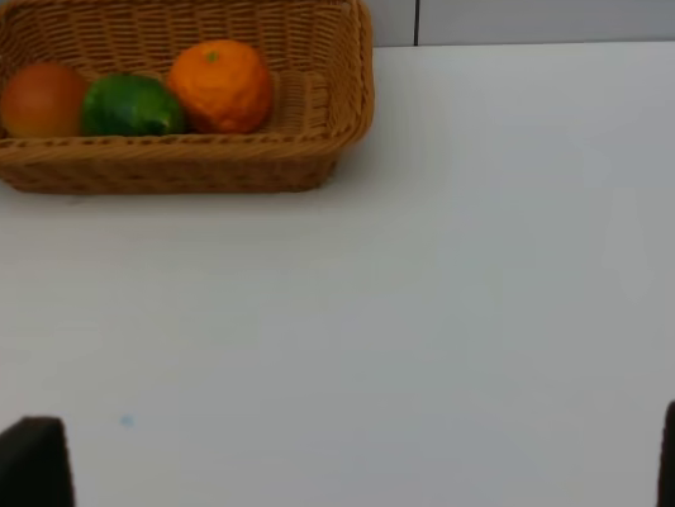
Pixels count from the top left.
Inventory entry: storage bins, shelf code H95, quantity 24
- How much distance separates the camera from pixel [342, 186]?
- About 56.1 cm.
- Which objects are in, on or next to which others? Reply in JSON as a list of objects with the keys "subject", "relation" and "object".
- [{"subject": "reddish-orange fruit", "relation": "in", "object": "wicker basket"}, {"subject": "green item", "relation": "in", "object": "wicker basket"}, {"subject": "orange citrus fruit", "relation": "in", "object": "wicker basket"}, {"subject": "green item", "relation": "next to", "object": "orange citrus fruit"}, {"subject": "wicker basket", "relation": "on", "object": "white surface"}]
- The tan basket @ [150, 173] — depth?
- About 52.5 cm.
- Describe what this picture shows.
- A brown wicker basket holding a reddish-orange fruit, a green item and an orange citrus fruit sits on a plain white surface, with dark gripper tips at the lower edges of the view.
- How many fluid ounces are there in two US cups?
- There are 16 US fluid ounces in two US cups.
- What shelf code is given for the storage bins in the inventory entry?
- The shelf code for the storage bins is H95.
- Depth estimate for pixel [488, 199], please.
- About 54.6 cm.
